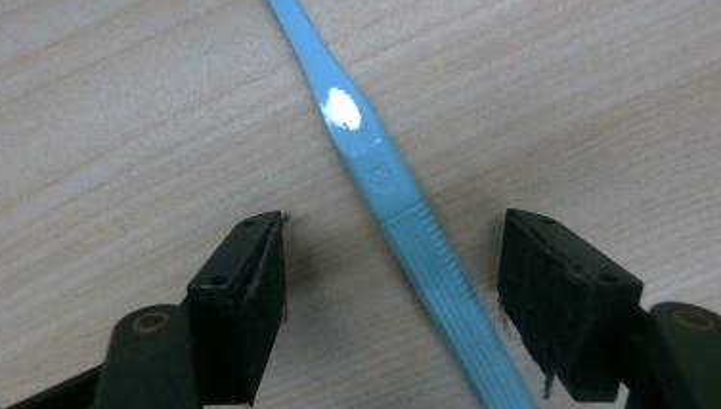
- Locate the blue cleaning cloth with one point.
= not in the image
- Give the pixel coordinates of the light blue toothbrush-like handle.
= (406, 218)
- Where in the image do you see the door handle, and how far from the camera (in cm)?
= no door handle in view
